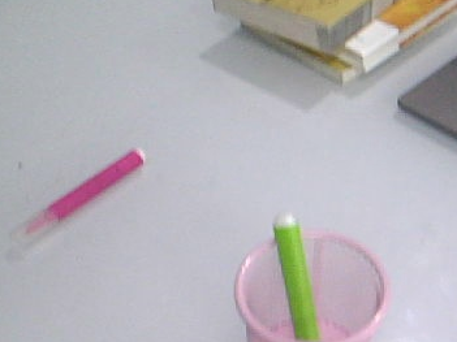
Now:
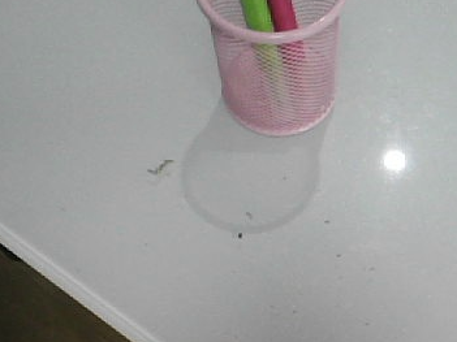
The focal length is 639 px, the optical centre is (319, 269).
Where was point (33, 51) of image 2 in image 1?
[65, 309]
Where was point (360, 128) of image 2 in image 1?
out of view
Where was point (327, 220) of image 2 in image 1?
out of view
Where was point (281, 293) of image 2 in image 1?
out of view
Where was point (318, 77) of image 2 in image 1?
out of view
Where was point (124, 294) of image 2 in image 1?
out of view
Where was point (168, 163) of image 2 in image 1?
out of view
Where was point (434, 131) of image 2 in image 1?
out of view
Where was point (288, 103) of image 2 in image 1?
out of view
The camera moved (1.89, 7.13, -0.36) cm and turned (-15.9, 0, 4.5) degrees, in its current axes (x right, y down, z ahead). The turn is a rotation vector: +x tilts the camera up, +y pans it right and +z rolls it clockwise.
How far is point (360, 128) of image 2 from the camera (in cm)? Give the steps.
Match in image 1: out of view, so can't triangulate
Estimated depth ≈ 44.8 cm
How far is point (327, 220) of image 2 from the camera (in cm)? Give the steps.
Match in image 1: out of view, so can't triangulate
Estimated depth ≈ 42.2 cm
